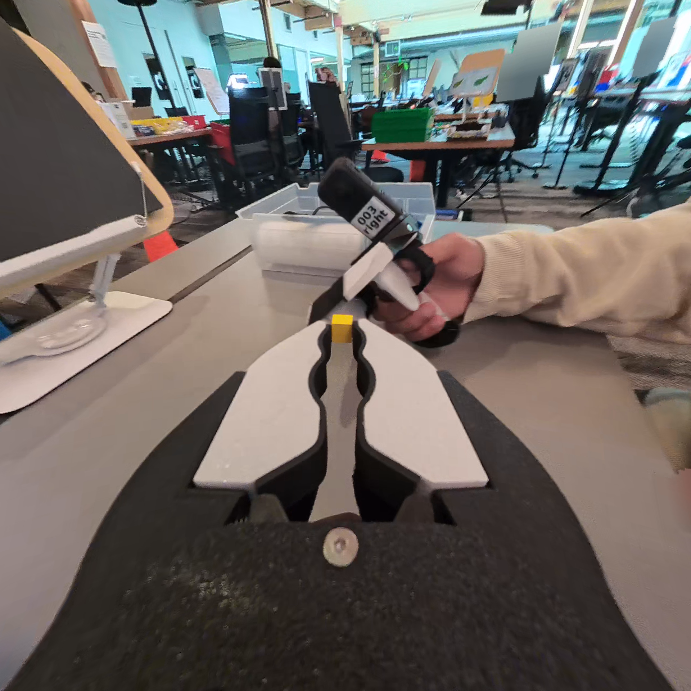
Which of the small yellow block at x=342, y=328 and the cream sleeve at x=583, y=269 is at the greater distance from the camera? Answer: cream sleeve
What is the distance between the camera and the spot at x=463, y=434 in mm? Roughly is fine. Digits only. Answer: 73
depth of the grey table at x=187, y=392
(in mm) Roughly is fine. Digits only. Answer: 309
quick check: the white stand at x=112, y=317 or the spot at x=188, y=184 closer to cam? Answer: white stand at x=112, y=317
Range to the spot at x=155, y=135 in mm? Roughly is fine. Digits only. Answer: 2468
